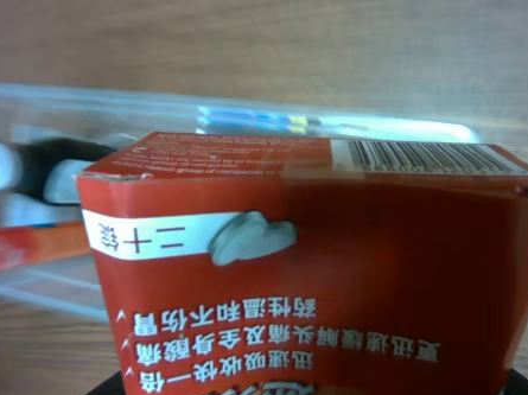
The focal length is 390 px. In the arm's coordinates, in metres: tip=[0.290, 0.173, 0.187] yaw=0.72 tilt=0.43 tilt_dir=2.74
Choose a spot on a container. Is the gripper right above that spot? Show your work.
Container: pixel (10, 107)
Where the gripper would land: (313, 353)
Gap right in the picture ≈ -0.332 m
Gap up in the picture ≈ 0.118 m
Picture right, in the arm's axes = (cos(yaw), sin(yaw)) = (cos(0.72), sin(0.72)) = (0.752, 0.659)
Picture up, in the arm's axes = (-sin(yaw), cos(yaw)) = (-0.659, 0.752)
Move = gap right × picture right + gap up × picture up = -0.332 × (0.752, 0.659) + 0.118 × (-0.659, 0.752) = (-0.327, -0.130) m
New position = tip + move = (0.290, 0.173) + (-0.327, -0.130) = (-0.037, 0.043) m
Distance to move = √((-0.327)² + (-0.130)²) = 0.352 m
Lined up (within 0.02 m)? 0.352 ≥ 0.02, so no
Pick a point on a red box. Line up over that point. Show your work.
Red box: pixel (318, 285)
Where the gripper would land: (313, 353)
Gap right in the picture ≈ 0.008 m
Gap up in the picture ≈ 0.025 m
Picture right, in the arm's axes = (cos(yaw), sin(yaw)) = (cos(0.72), sin(0.72)) = (0.752, 0.659)
Picture up, in the arm's axes = (-sin(yaw), cos(yaw)) = (-0.659, 0.752)
Move = gap right × picture right + gap up × picture up = 0.008 × (0.752, 0.659) + 0.025 × (-0.659, 0.752) = (-0.010, 0.024) m
New position = tip + move = (0.290, 0.173) + (-0.010, 0.024) = (0.280, 0.197) m
Distance to move = √((-0.010)² + 0.024²) = 0.026 m
Lined up to begin with (within 0.02 m)? 0.026 ≥ 0.02, so no
